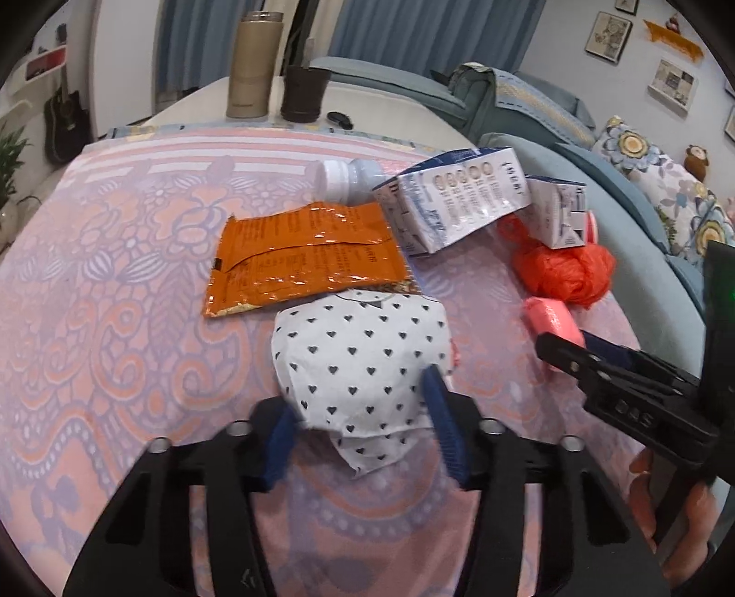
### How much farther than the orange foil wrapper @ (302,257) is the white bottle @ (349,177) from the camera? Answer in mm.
42 mm.

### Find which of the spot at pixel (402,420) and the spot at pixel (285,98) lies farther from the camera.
The spot at pixel (285,98), it's more distant.

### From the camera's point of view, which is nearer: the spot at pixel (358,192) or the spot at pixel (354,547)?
Looks like the spot at pixel (354,547).

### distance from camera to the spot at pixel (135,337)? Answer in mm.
The spot at pixel (135,337) sits about 113 mm away.

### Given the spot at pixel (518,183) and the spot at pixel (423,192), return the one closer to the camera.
The nearer one is the spot at pixel (423,192).

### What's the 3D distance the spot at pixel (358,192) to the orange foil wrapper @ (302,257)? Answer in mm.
Around 77 mm, point to point.

